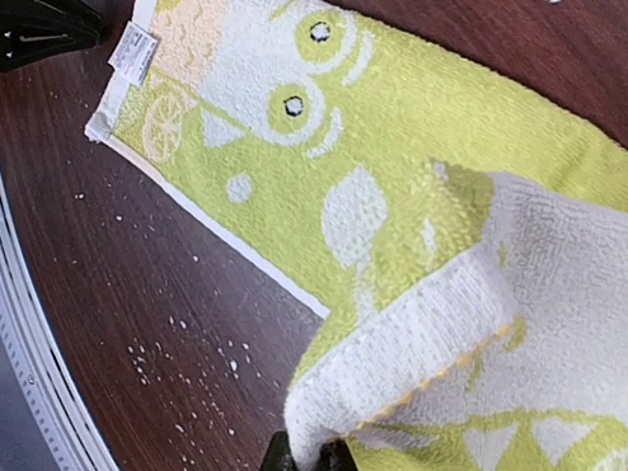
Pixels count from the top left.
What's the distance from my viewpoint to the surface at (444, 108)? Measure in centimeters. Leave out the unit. 15.1
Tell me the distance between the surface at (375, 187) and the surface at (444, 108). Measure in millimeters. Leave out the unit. 42
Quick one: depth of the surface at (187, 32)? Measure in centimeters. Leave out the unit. 20.7
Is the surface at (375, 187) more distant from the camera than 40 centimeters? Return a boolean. False
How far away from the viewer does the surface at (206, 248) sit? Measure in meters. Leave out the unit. 0.224
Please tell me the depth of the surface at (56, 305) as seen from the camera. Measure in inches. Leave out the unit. 12.3
